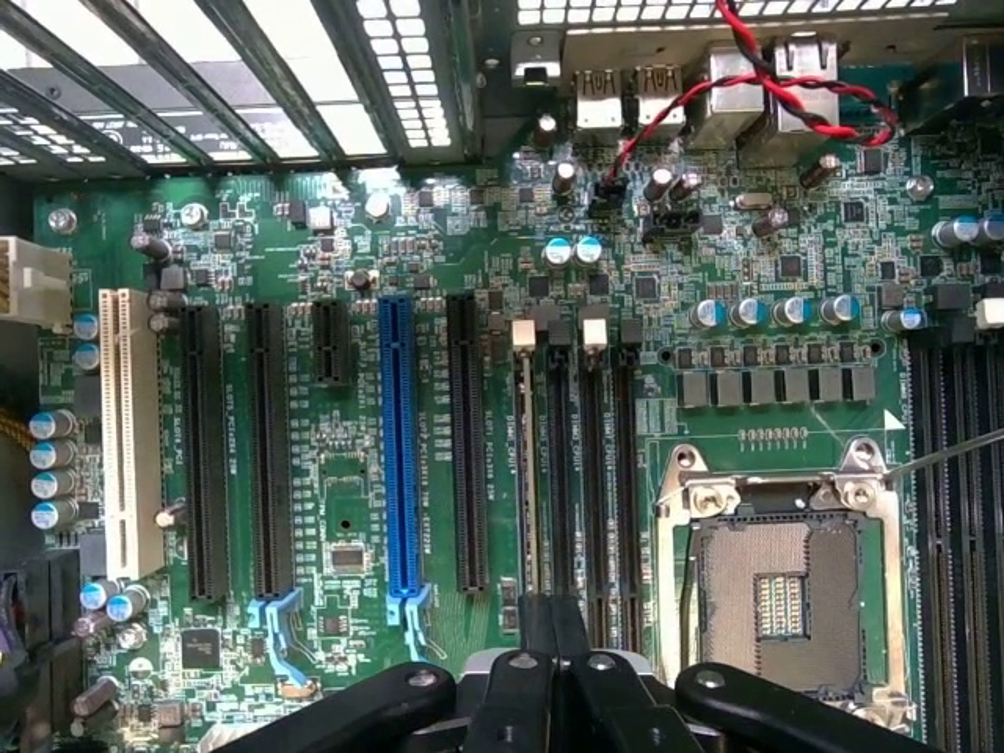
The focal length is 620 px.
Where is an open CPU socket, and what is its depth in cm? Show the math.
Pixel: (782, 596)
Opposite edges: (658, 590), (901, 581)
Size in the image = sqrt((901 - 658)**2 + (590 - 581)**2) = 243 px
True size ~ 7.7 cm
Depth = focal length * true size / size in the image = 620 * 7.7 / 243 = 19.6 cm
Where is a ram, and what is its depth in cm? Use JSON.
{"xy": [526, 471], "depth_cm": 19.2}
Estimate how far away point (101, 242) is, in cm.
19.4
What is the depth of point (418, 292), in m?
0.195
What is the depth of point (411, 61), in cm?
13.4
